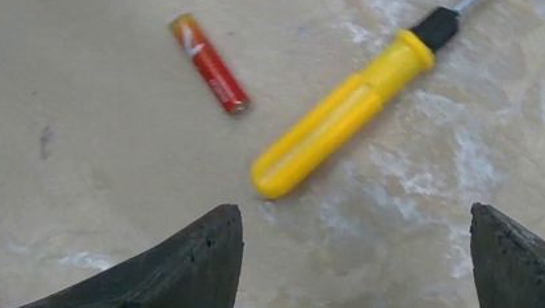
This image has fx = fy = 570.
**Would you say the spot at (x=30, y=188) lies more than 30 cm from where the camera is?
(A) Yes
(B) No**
(B)

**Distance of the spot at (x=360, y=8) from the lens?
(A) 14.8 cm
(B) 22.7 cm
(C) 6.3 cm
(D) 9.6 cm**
(B)

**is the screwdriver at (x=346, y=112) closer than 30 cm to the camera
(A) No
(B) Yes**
(B)

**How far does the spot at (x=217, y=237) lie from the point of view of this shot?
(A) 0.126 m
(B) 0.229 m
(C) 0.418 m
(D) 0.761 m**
(A)

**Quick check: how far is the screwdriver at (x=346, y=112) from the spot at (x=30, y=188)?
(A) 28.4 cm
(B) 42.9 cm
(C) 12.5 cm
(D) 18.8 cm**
(C)

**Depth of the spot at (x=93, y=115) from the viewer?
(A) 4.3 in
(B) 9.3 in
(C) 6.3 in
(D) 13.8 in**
(B)

